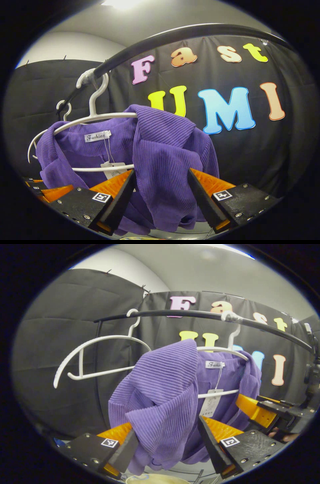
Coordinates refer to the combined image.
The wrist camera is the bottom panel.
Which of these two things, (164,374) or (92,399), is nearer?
(164,374)

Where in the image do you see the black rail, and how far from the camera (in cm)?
(174, 314), 23.4 cm

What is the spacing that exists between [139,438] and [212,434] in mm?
86

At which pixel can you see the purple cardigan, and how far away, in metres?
(167, 391), 0.123 metres

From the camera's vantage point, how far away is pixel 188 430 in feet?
0.49

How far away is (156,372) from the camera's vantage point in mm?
124

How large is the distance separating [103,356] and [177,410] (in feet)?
3.12

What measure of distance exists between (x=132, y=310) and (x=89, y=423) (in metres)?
1.20

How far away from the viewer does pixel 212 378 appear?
20.4 centimetres

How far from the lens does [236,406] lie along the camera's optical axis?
0.19 meters

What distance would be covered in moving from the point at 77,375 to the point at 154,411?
2.922 feet

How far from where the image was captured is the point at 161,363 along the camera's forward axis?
12.6 centimetres

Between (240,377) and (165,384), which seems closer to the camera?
(165,384)

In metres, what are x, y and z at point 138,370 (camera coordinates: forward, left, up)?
(0.125, 0.025, -0.009)

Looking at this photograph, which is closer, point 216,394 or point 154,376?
point 154,376

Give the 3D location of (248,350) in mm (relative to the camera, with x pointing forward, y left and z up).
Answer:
(670, -747, 137)

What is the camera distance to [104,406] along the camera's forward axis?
93.1 cm

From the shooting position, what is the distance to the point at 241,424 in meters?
0.18

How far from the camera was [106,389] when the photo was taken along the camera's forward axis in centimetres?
94.6
